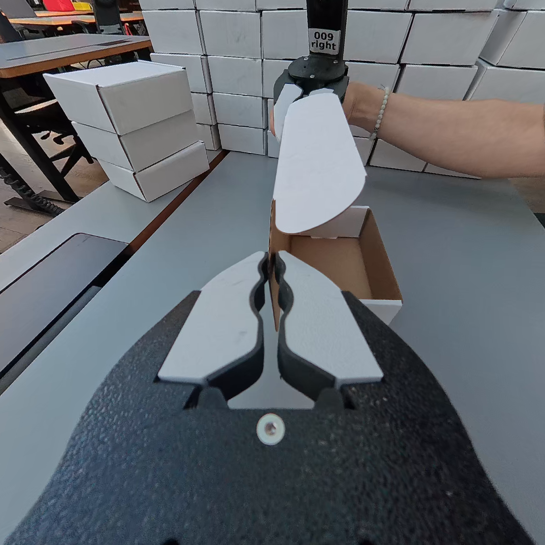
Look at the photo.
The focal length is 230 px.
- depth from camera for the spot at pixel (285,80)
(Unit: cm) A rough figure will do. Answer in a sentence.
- Seen from the camera, the spot at pixel (285,80) lies at a depth of 30 centimeters.
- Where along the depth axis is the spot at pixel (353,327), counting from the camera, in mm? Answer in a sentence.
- The distance between the lens and the spot at pixel (353,327) is 78 millimeters.
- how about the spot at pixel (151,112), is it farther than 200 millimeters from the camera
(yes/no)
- yes
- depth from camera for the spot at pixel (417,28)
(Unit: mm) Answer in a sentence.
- The z-distance from the camera to the spot at pixel (417,28) is 329 millimeters.
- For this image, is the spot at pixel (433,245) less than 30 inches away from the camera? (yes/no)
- yes
